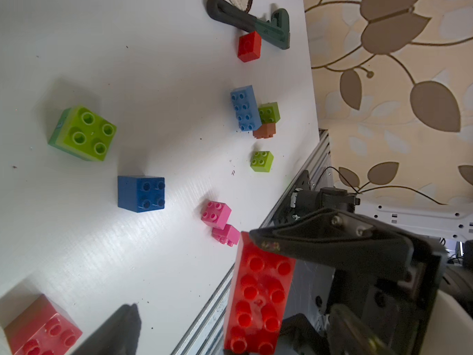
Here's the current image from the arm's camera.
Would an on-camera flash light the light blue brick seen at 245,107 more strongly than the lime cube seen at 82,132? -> No.
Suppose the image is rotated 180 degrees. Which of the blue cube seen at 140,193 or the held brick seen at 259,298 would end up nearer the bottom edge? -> The blue cube.
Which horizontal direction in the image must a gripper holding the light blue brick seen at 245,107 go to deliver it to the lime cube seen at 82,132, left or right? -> Left.
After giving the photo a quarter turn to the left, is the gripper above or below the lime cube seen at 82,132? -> Above.
